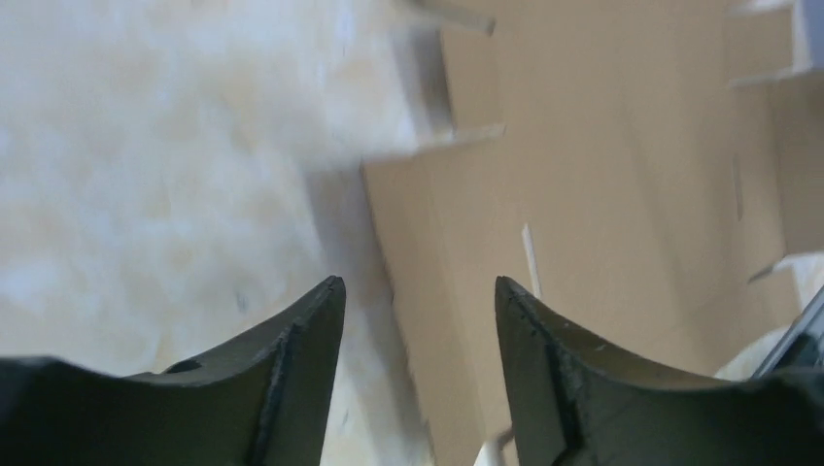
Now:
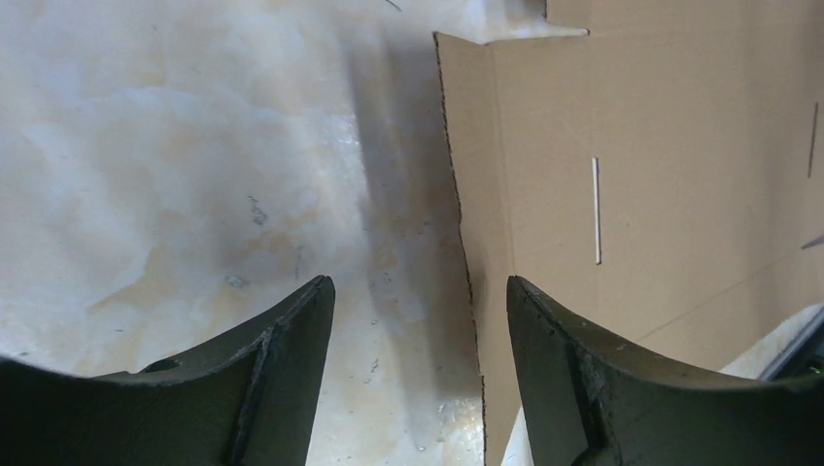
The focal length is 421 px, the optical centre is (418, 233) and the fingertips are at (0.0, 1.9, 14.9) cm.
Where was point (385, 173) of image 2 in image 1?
[342, 260]
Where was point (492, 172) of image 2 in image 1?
[431, 251]
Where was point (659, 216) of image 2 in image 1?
[595, 269]
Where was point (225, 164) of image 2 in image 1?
[215, 267]
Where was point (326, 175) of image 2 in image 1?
[294, 266]
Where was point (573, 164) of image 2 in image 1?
[507, 234]
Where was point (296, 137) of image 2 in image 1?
[269, 241]
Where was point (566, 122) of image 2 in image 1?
[496, 202]
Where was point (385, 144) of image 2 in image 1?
[340, 238]
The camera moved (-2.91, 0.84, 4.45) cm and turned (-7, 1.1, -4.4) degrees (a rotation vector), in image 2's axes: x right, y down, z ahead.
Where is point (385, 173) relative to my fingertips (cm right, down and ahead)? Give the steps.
Same point in image 1: (342, 260)
Lens distortion: small
Corrected for the turn = (342, 260) rotated by (7, -1.1, 4.4) degrees = (334, 202)
Shift in x = 334 - 385 = -51 px
Pixels from centre = 334 - 418 = -84 px
Depth = (focal length * move right - pixels from centre * move ahead) / shift = (421 * (-2.91) - (-84) * 4.45) / (-51) = (-1225.11 - (-373.8)) / (-51) = -851.31 / (-51) = 16.7 cm
Right of the camera = (x - centre x) * depth / focal length = (385 - 418) * 16.7 / 421 = -1.3 cm
Down from the camera = (y - centre y) * depth / focal length = (173 - 233) * 16.7 / 421 = -2.4 cm
From the fingertips = (right, down, depth) - fingertips = (-1.3, -2.4, 16.7) - (0.0, 1.9, 14.9) = (-1.3, -4.3, 1.8) cm
Would the fingertips close on that exact spot? no
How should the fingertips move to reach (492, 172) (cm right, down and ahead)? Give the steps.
Same point in image 1: (431, 251)
Lens distortion: small
Corrected for the turn = (431, 251) rotated by (7, -1.1, 4.4) degrees = (423, 200)
Shift in x = 423 - 492 = -69 px
Pixels from centre = 423 - 418 = 5 px
Depth = (focal length * move right - pixels from centre * move ahead) / shift = (421 * (-2.91) - 5 * 4.45) / (-69) = (-1225.11 - 22.25) / (-69) = -1247.36 / (-69) = 18.1 cm
Right of the camera = (x - centre x) * depth / focal length = (492 - 418) * 18.1 / 421 = 3.2 cm
Down from the camera = (y - centre y) * depth / focal length = (172 - 233) * 18.1 / 421 = -2.6 cm
From the fingertips = (right, down, depth) - fingertips = (3.2, -2.6, 18.1) - (0.0, 1.9, 14.9) = (3.2, -4.5, 3.2) cm
Would the fingertips close on that exact spot? no
